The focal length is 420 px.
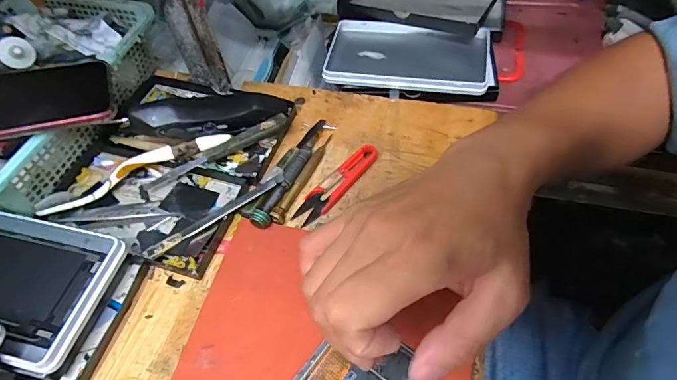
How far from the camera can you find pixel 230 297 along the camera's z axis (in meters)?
0.335

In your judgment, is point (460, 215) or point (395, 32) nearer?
point (460, 215)

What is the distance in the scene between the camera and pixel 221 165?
41.0cm

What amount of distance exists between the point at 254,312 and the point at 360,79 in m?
0.275

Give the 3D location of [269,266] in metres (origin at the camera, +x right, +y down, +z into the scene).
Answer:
(-0.057, 0.063, 0.346)

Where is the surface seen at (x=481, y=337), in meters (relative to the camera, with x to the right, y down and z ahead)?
(0.069, 0.071, 0.203)

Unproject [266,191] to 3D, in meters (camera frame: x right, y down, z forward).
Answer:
(-0.064, 0.001, 0.373)

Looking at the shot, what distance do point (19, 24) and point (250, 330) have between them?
1.452 ft

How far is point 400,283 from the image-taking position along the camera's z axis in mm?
188

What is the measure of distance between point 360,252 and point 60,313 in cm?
24.0

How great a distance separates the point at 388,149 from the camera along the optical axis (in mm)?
415

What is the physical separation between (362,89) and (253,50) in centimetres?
27.9

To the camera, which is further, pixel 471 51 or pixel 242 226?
pixel 471 51

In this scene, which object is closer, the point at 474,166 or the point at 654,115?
the point at 474,166

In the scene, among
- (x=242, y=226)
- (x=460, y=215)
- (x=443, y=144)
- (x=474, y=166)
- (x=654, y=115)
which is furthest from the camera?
(x=443, y=144)

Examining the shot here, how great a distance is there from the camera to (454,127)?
16.68 inches

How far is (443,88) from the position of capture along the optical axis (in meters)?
0.455

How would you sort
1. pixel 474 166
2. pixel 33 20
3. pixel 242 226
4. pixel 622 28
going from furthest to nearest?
pixel 622 28 → pixel 33 20 → pixel 242 226 → pixel 474 166

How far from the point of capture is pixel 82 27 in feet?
1.453

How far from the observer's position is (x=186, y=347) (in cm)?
31.4

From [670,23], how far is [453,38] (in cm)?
22.2

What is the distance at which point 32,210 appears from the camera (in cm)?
37.1

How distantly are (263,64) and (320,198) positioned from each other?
35.3cm
